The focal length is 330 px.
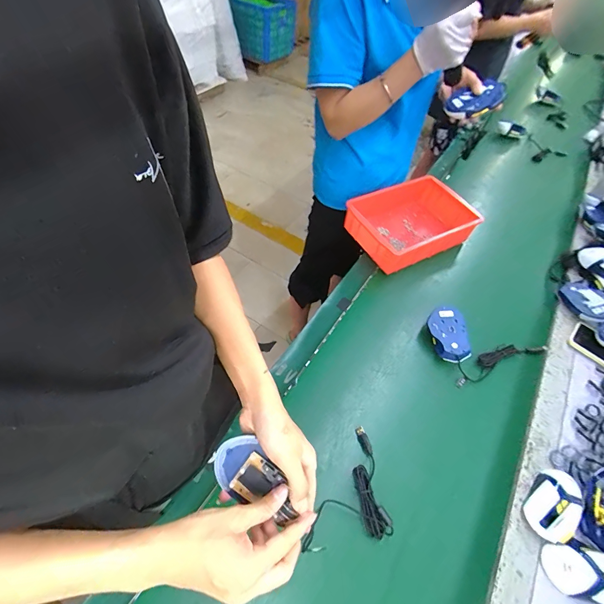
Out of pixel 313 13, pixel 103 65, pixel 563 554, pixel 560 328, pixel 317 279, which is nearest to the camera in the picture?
pixel 103 65

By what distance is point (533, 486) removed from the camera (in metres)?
0.539

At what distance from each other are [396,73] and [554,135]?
3.757ft

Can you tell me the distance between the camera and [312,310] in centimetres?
125.9

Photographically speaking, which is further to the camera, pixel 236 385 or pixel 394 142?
pixel 394 142

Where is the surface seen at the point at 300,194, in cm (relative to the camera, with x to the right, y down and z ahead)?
(-1.1, -72.5, 225.0)

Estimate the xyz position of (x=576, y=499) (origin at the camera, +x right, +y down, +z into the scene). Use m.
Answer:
(0.418, 0.302, 0.508)

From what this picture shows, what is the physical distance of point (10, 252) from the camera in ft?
0.551

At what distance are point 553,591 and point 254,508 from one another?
18.47 inches

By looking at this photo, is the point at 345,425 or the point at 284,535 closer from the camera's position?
the point at 284,535

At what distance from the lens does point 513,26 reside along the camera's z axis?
3.785 feet

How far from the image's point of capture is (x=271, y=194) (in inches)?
92.71

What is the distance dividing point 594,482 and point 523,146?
3.609 ft

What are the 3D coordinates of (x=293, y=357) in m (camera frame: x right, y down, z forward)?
(-0.017, 0.110, 0.666)

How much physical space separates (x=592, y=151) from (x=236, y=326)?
147.2 centimetres

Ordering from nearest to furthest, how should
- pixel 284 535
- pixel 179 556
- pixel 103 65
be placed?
pixel 103 65
pixel 179 556
pixel 284 535

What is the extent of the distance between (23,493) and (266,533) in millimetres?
226

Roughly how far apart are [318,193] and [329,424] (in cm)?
61.2

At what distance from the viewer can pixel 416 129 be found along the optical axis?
32.85 inches

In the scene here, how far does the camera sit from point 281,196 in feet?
7.612

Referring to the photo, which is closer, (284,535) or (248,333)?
(284,535)

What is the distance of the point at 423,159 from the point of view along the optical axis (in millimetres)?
1522

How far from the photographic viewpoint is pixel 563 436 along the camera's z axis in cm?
59.7
